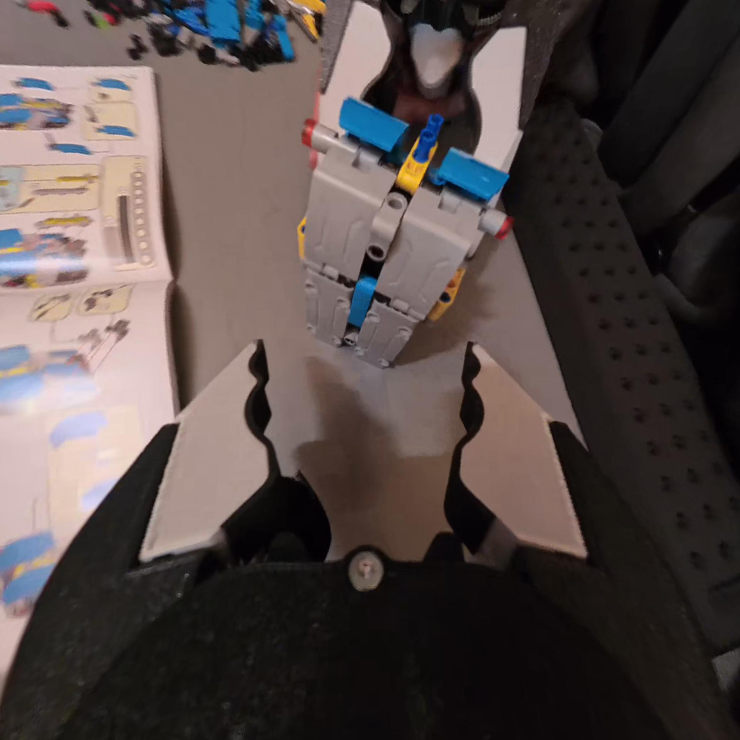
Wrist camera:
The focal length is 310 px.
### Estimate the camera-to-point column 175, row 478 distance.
2.8 inches.

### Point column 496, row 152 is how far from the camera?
Close to 6.3 inches.

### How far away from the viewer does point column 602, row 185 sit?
About 10.3 inches from the camera.

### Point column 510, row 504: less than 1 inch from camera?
No.

